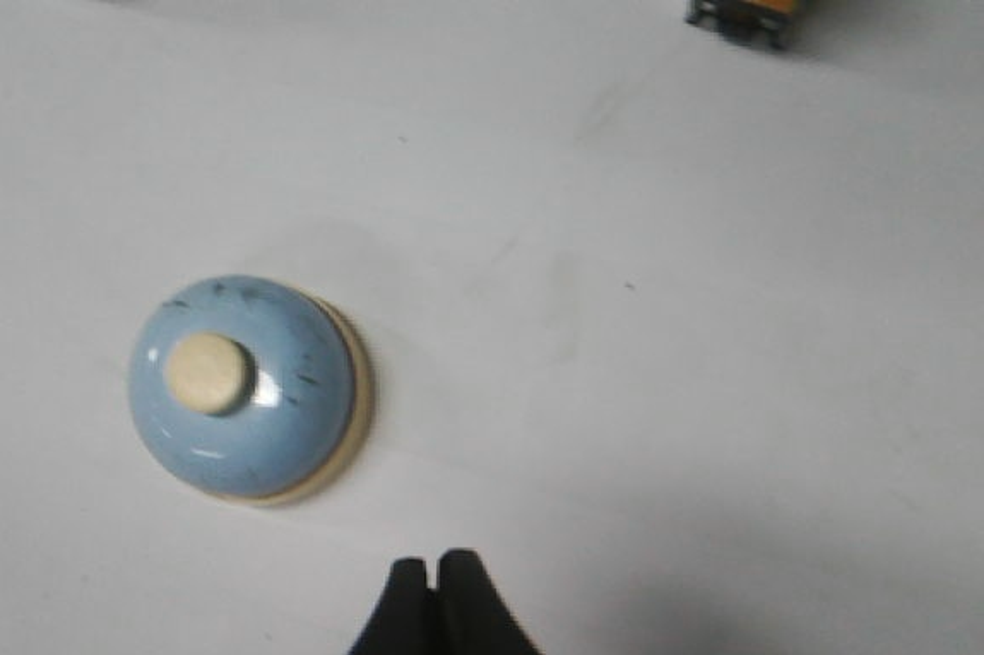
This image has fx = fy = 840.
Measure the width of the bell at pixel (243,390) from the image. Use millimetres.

65 mm

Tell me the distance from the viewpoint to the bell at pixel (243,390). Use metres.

0.21 m

